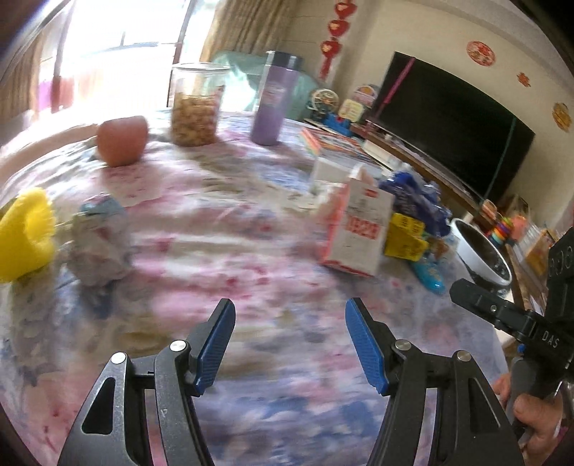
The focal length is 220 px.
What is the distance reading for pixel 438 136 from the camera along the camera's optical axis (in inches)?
46.66

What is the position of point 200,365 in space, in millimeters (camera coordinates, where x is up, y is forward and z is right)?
(-40, 67, -31)

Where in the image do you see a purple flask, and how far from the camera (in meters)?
(273, 98), 0.370 meters

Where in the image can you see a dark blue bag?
(416,200)

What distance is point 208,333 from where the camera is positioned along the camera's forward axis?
83 mm

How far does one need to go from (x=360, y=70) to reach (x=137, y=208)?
2.104 meters

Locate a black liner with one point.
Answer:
[481,256]

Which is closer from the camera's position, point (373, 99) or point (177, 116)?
point (177, 116)

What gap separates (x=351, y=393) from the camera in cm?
12.8

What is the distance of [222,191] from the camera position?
261 mm

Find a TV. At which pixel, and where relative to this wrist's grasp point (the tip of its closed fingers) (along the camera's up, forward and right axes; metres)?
[448,125], offset (0.873, 0.964, 1.060)

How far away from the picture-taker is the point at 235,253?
0.194m

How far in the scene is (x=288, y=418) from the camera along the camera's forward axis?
107mm

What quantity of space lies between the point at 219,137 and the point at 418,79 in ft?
5.143

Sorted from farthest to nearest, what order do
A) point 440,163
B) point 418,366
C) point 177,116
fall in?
point 440,163 > point 177,116 > point 418,366

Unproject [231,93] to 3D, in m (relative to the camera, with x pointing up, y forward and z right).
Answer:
(1.243, 1.465, -0.477)

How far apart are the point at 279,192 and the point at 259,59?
2127mm

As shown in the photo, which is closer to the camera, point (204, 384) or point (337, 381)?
point (204, 384)

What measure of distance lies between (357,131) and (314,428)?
1.735 metres

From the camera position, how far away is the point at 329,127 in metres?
1.621

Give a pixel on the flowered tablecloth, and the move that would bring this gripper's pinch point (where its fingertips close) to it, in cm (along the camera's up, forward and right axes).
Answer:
(222, 229), offset (5.4, 8.3, -6.6)

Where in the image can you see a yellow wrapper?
[405,238]

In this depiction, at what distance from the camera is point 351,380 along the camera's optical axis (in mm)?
135
